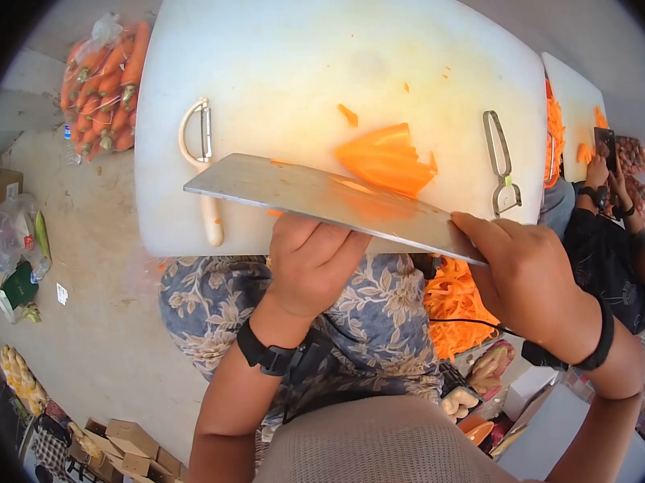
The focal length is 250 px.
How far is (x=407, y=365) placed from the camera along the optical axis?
1.101 feet

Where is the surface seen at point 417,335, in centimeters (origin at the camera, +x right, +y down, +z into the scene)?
(14.1, 14.0, 33.1)

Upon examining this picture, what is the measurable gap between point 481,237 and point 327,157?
0.15 meters

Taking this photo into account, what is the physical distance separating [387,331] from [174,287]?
0.836 feet

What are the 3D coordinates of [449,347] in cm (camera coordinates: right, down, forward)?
(33.6, 27.9, 55.0)

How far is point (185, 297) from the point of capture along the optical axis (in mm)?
222

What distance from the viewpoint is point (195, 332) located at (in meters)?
0.23

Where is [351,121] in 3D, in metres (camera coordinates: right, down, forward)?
(0.027, -0.116, 0.217)

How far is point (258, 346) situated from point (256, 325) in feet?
0.07

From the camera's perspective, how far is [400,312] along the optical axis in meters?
0.29

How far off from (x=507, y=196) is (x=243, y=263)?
38.0 cm

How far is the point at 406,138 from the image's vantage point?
211 millimetres

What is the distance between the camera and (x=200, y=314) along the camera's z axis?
0.23m

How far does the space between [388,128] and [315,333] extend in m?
0.24

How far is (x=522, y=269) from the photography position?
0.11 meters

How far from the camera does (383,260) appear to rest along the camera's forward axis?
28.1 centimetres

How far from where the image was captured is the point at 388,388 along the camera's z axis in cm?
33.5
